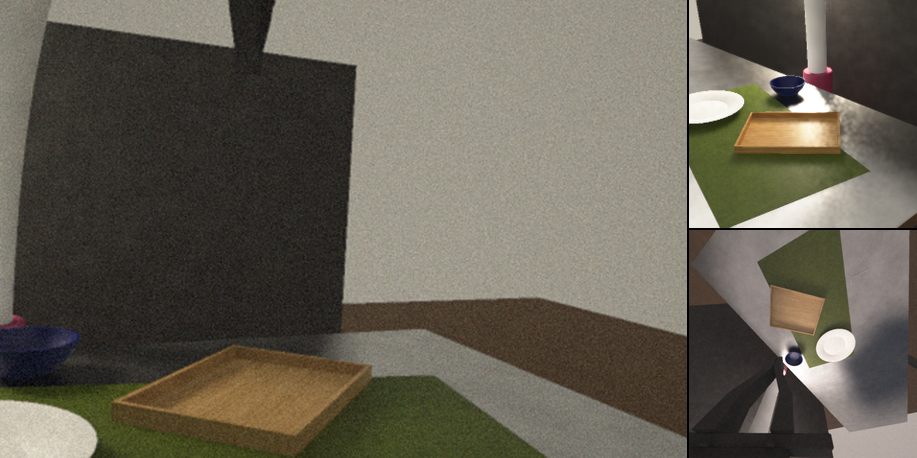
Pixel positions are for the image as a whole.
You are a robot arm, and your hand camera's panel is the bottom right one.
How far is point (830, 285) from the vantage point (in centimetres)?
31.4

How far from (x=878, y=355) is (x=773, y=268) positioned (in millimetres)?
662

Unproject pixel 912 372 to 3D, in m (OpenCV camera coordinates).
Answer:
(2.298, 0.595, 1.726)

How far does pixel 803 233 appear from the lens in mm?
251

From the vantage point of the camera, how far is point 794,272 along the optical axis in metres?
0.295

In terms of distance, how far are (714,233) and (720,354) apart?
1.677 feet

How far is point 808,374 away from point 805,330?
12.35 inches

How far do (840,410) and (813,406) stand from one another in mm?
492

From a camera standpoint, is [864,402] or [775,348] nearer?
[775,348]

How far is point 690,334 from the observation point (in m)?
0.413

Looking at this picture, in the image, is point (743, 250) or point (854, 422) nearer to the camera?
point (743, 250)

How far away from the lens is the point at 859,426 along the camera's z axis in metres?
0.977

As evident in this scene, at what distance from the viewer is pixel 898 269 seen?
0.291 m

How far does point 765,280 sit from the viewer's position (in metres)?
0.307

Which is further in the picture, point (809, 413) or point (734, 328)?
point (809, 413)

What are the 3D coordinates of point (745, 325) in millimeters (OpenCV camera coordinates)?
(-529, -167, 755)

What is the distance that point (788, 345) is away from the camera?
445mm
